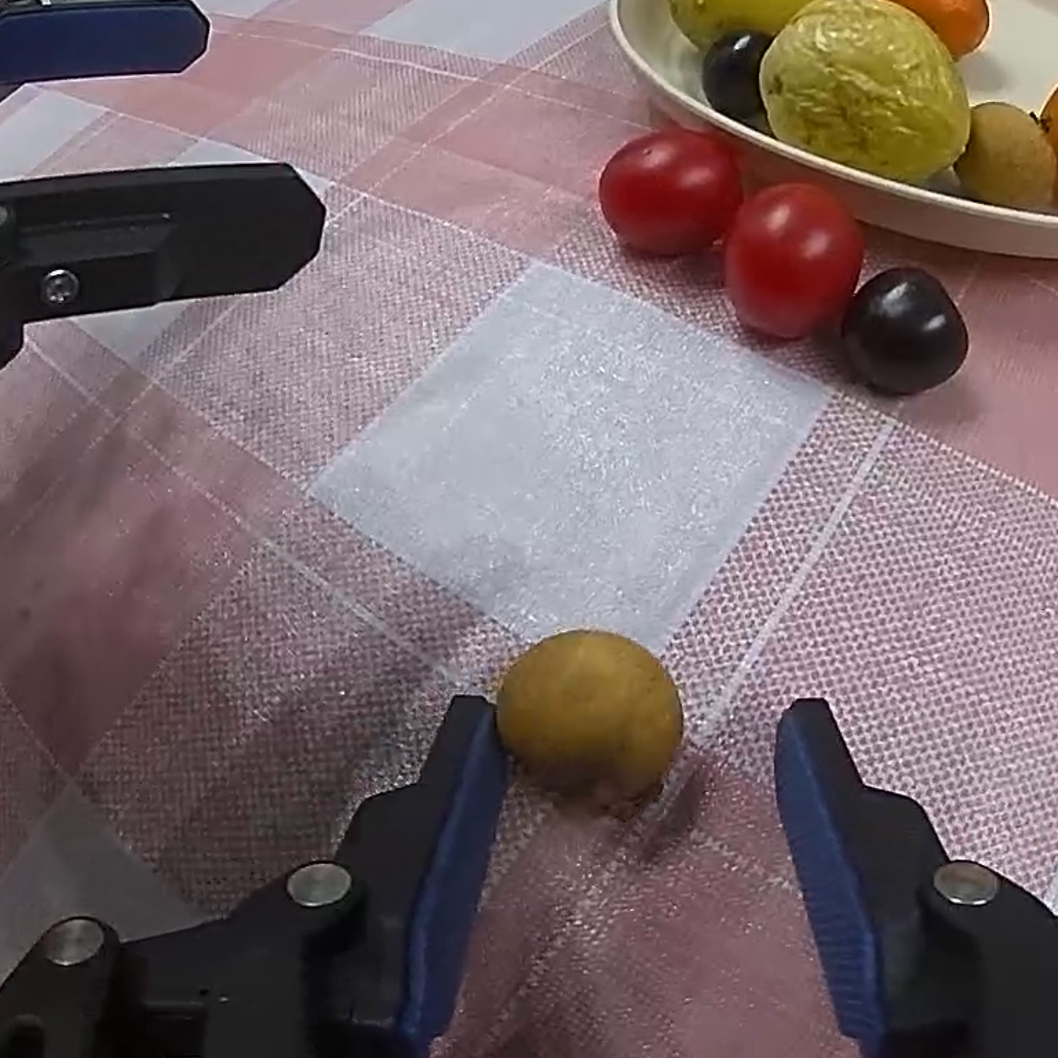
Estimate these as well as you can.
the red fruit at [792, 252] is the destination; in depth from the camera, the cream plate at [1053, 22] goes closer
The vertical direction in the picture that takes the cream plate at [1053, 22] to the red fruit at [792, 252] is down.
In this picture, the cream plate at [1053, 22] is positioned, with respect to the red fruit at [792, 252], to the right.
